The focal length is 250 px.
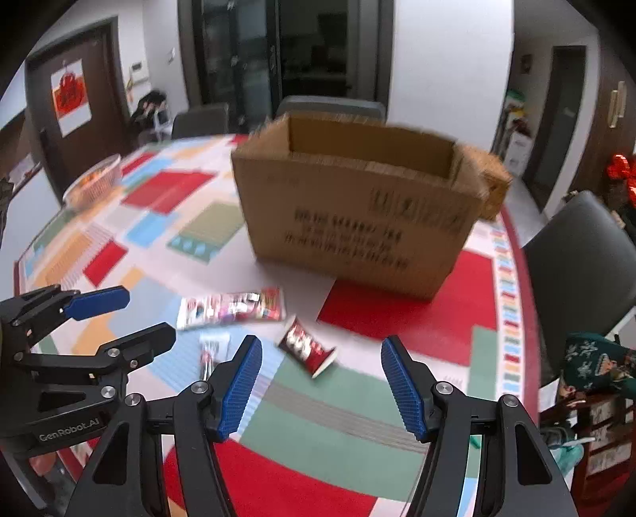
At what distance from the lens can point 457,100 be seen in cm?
86.2

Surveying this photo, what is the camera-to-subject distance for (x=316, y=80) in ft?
8.532

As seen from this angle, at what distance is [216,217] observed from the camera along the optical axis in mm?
381

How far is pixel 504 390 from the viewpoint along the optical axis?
0.616 feet

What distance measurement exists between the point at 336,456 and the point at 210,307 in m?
0.201

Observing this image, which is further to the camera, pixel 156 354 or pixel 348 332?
pixel 348 332

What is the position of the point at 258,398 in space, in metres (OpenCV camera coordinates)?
(-0.058, 0.116, 0.201)

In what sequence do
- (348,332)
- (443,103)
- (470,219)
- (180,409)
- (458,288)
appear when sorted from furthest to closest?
(443,103), (458,288), (348,332), (470,219), (180,409)

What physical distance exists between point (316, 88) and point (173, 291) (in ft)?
11.641

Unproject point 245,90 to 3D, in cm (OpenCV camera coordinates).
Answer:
(-55.9, -133.2, 135.3)

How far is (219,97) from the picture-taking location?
4.712 feet

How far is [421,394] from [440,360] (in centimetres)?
17.9

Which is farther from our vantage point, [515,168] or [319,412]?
[515,168]

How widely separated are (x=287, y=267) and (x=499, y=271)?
31.1 cm

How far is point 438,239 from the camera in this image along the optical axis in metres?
0.198

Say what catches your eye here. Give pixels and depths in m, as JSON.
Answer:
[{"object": "wicker box", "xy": [495, 183], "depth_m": 0.328}, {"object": "small red pack", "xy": [307, 347], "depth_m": 0.217}]

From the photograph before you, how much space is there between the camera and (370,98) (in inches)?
45.37

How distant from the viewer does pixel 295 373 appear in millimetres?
218
